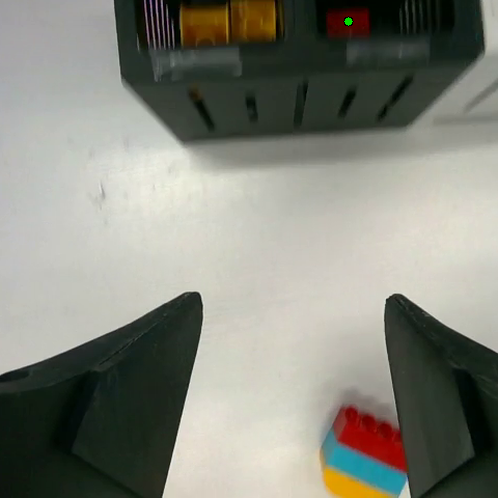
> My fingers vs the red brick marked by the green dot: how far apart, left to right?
Right: 0.036 meters
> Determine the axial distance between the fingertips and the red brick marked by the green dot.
About 0.244 meters
